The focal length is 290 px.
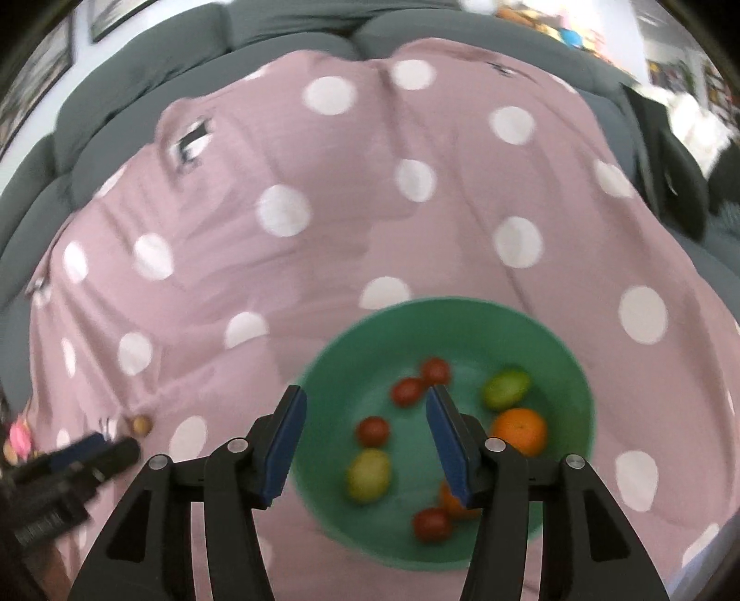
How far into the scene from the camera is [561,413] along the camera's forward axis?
0.528 ft

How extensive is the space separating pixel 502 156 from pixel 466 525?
1.368ft

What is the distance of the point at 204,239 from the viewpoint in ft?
1.021

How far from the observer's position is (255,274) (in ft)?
1.162

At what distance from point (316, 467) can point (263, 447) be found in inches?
4.75

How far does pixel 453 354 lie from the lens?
0.829 feet

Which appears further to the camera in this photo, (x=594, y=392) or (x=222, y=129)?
(x=222, y=129)

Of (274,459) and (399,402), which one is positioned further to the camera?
(399,402)

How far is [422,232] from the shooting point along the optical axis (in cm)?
38.1

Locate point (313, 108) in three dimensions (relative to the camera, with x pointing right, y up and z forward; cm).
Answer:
(-6.9, 26.3, 28.6)

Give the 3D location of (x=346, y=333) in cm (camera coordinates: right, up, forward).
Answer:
(-1.7, -1.3, 22.3)

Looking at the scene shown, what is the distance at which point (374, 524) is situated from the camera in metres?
0.162

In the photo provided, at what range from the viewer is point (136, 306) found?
320mm

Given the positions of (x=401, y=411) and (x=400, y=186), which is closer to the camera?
(x=401, y=411)

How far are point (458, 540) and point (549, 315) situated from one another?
0.833 feet

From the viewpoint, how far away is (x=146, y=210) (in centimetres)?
27.8

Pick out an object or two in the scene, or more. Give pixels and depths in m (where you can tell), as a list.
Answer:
- green bowl (462, 306): 0.228 m
- grey sofa (277, 27)
- pink cloth (324, 184): 0.331 m
- small yellow fruit (140, 423): 0.279 m
- yellow-green fruit (369, 473): 0.178 m

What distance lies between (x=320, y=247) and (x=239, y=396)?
21.4 centimetres
